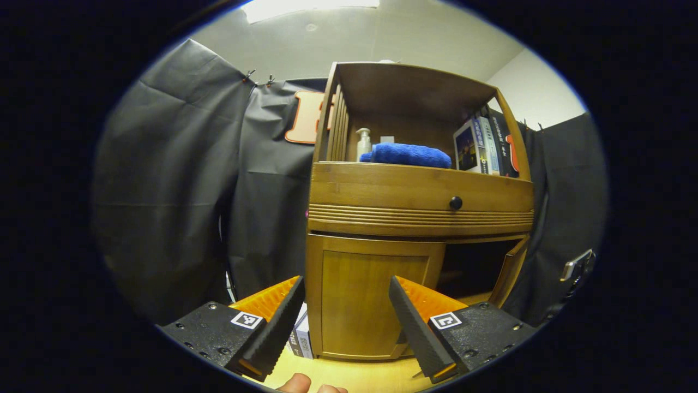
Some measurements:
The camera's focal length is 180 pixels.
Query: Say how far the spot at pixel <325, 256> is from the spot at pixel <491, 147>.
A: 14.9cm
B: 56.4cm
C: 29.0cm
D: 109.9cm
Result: B
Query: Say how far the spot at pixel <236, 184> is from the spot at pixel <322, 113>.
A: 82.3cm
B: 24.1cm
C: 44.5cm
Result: C
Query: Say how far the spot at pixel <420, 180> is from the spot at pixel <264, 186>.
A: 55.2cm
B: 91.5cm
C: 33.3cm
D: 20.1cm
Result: A
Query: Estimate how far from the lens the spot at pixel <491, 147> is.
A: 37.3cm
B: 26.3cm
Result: A
